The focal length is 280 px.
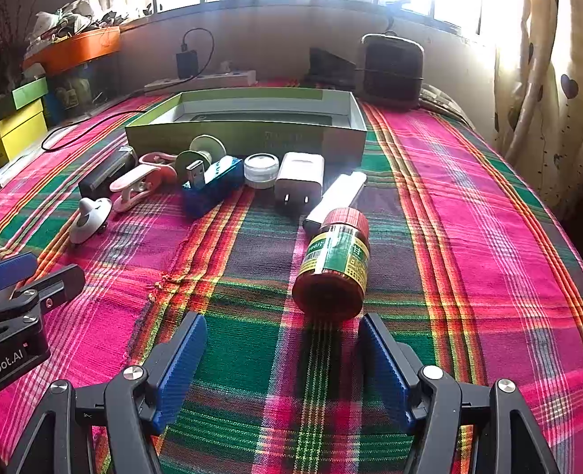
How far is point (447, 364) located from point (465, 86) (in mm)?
703

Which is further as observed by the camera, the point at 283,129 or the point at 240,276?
the point at 283,129

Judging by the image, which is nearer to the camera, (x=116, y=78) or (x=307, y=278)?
(x=307, y=278)

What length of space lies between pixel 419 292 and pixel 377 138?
0.217m

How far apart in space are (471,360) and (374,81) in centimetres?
44.6

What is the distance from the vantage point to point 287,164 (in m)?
0.198

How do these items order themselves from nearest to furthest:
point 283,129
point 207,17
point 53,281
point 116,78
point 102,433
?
1. point 102,433
2. point 53,281
3. point 283,129
4. point 207,17
5. point 116,78

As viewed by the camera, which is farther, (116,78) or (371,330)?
(116,78)

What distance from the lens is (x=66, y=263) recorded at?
14.3 cm

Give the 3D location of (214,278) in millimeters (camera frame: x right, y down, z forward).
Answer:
(-41, 22, 142)

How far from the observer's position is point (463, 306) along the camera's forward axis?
131 millimetres

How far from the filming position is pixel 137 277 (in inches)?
5.48

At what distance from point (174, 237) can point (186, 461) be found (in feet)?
0.428

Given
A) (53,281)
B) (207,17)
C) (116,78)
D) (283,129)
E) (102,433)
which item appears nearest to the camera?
(102,433)

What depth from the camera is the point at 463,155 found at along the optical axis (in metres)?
0.296

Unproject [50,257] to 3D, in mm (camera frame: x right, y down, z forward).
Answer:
(-180, 13, 147)

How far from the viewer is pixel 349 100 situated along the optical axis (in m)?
0.328

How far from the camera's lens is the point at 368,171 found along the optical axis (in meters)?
0.236

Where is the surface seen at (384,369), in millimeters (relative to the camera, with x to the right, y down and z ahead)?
(32, 45, 84)

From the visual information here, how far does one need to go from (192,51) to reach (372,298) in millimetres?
624

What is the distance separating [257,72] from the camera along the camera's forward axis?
0.582m

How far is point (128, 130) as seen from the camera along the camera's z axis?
23.3 cm

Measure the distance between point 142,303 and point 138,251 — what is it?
43mm
